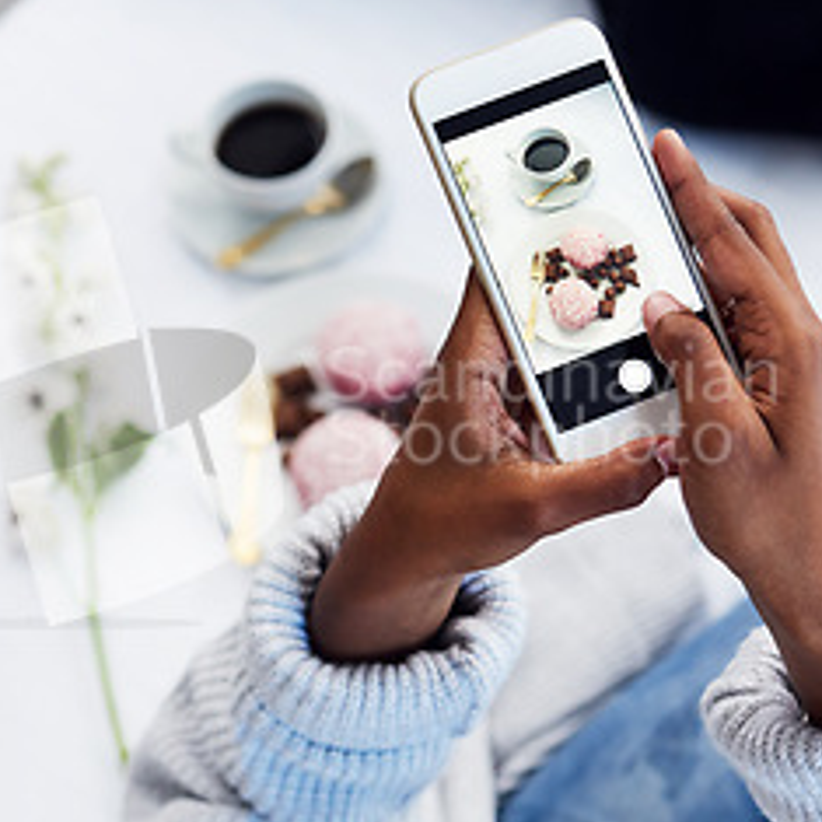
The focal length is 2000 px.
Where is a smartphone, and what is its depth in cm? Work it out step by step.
Pixel: (564, 229)
Edges: (508, 43), (631, 438)
Size in pixels = √((631 − 508)² + (438 − 43)²) = 414 px
True size ≈ 15.6 cm
Depth = focal length × true size / size in pixels = 2000 × 15.6 / 414 = 75.4 cm
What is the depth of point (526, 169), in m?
0.760
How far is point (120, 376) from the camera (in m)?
1.065
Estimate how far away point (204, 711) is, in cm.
85.6
